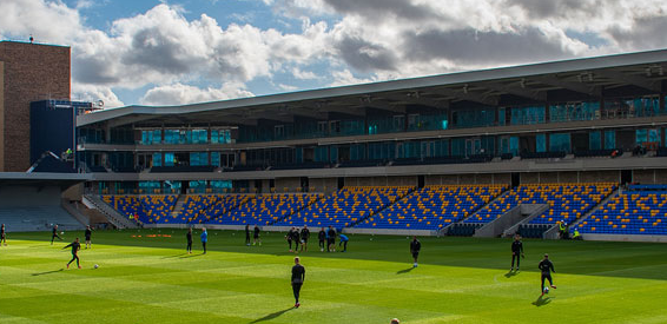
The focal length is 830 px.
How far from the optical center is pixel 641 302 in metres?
24.3

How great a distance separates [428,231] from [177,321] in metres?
43.8

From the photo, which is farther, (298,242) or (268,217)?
(268,217)

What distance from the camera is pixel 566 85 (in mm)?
68318

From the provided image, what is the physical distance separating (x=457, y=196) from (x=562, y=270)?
3787 centimetres

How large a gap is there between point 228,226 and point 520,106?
96.7ft

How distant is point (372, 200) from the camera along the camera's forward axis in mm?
76999

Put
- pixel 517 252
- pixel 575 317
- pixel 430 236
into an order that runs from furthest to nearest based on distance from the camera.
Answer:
1. pixel 430 236
2. pixel 517 252
3. pixel 575 317

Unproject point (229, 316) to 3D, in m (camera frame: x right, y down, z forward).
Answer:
(-2.79, 4.14, 22.19)

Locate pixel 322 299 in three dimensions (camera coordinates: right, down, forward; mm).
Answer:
(-343, 4251, 25497)

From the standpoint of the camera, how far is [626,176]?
221 feet

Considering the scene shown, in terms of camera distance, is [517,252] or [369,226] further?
[369,226]

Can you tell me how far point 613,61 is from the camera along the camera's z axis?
190 feet

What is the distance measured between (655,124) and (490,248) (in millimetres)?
25649

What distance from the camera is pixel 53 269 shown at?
36.8m

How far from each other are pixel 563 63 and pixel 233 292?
131 feet

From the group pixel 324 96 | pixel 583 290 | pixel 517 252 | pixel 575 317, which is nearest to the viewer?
pixel 575 317

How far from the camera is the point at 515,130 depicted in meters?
74.2

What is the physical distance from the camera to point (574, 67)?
59480mm

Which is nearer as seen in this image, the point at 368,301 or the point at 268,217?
the point at 368,301

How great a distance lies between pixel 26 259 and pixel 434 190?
138ft

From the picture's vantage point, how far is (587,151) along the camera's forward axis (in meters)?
68.6

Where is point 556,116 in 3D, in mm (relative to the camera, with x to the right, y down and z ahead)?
(19267, -3940, 71942)
